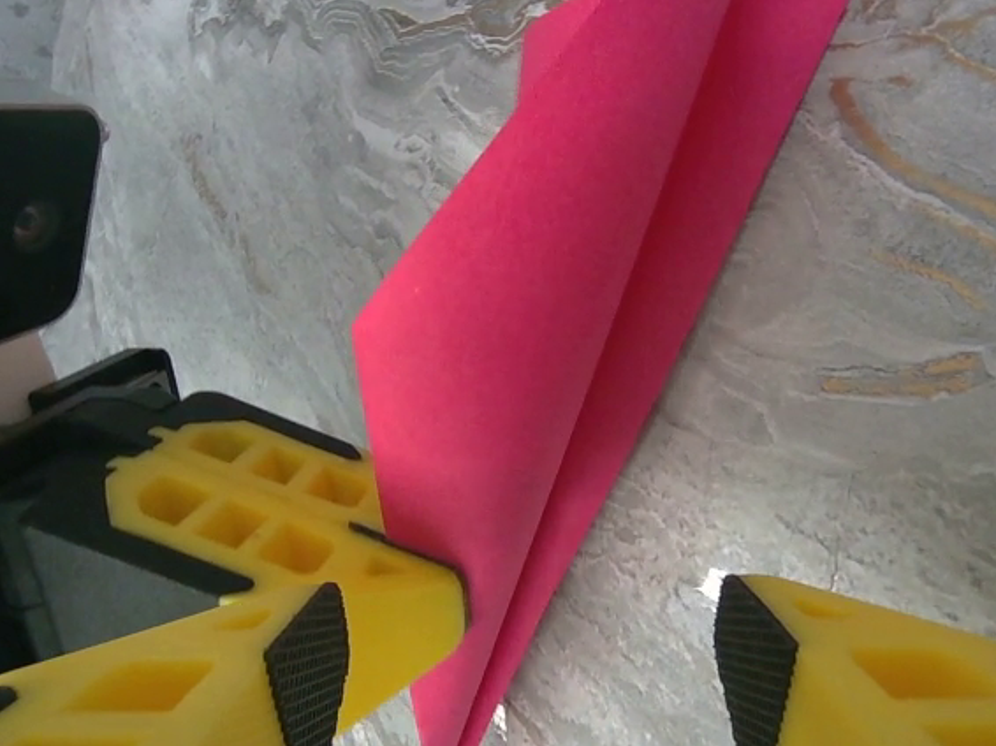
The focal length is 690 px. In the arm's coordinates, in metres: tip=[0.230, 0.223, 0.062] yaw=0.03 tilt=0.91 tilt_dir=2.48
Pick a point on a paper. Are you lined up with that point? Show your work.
Paper: pixel (518, 342)
Spot straight below the gripper: (720, 553)
Offset right in the image ≈ -0.007 m
Offset up in the image ≈ 0.038 m
Image right, in the arm's axes = (cos(yaw), sin(yaw)) = (cos(0.03), sin(0.03)) = (1.000, 0.030)
Image up, in the arm's axes = (-sin(yaw), cos(yaw)) = (-0.030, 1.000)
Move = offset right × image right + offset up × image up = -0.007 × (1.000, 0.030) + 0.038 × (-0.030, 1.000) = (-0.008, 0.038) m
New position = tip + move = (0.230, 0.223) + (-0.008, 0.038) = (0.222, 0.261) m
Distance to move = √((-0.008)² + 0.038²) = 0.039 m
Lined up (within 0.02 m)? 0.039 ≥ 0.02, so no
